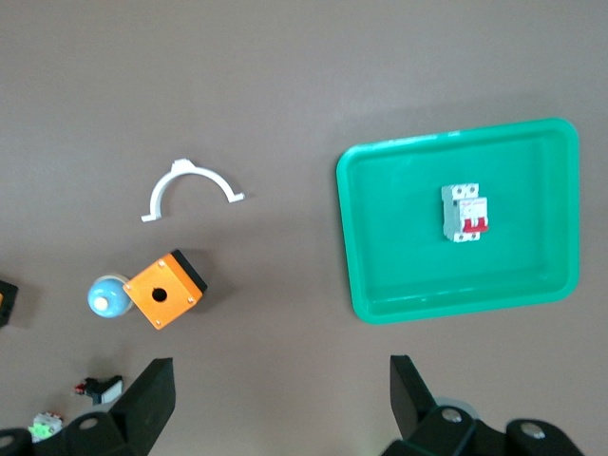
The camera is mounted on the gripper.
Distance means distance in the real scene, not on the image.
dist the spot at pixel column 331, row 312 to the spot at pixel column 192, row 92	38.2 cm
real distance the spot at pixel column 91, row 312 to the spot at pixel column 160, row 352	12.5 cm
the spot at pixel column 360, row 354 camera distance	58.7 cm
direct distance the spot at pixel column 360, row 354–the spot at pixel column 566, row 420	36.4 cm
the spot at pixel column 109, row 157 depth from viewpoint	53.1 cm
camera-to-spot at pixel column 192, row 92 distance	51.3 cm
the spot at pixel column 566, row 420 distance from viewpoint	60.4 cm
